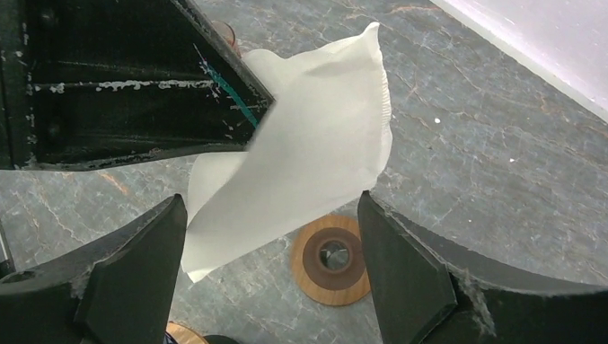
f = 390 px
If I'm looking through this camera, how far away is the surface at (196, 336)?
a. 11.2 inches b. 2.8 inches c. 5.6 inches

a.

Does the surface at (102, 340) appear deeper in the image than the surface at (541, 68)?
a. Yes b. No

b.

camera to the surface at (253, 238) distance pls
a. 5.9 inches b. 3.7 inches c. 9.2 inches

a.

From the camera's point of view, is the surface at (141, 286) more than 3 inches away?
a. No b. Yes

b.

For this image, is the camera closer to the surface at (411, 287) or not, when compared with the surface at (506, 280)?
a. No b. Yes

a.

